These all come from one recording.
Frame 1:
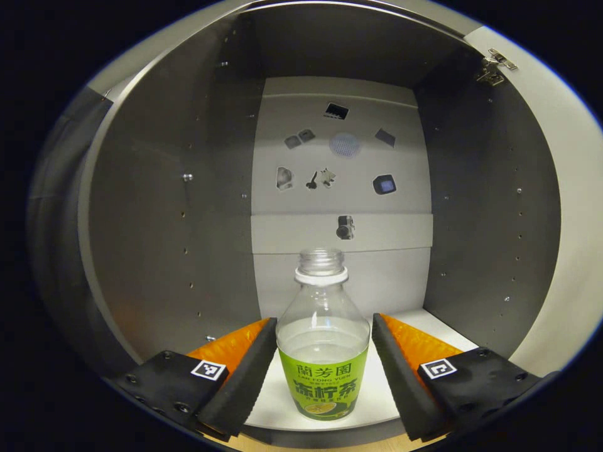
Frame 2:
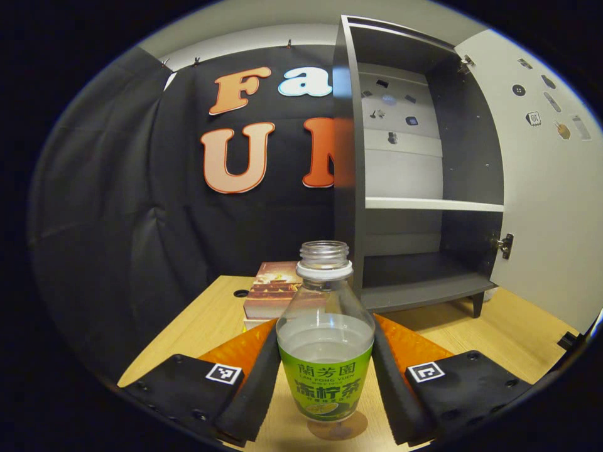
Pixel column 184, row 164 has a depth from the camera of 768 millimeters.
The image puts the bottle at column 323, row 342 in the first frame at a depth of 95 millimeters.
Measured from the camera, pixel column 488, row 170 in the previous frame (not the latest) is 176 millimeters away.
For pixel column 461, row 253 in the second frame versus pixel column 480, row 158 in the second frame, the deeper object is pixel column 461, row 253 in the second frame.
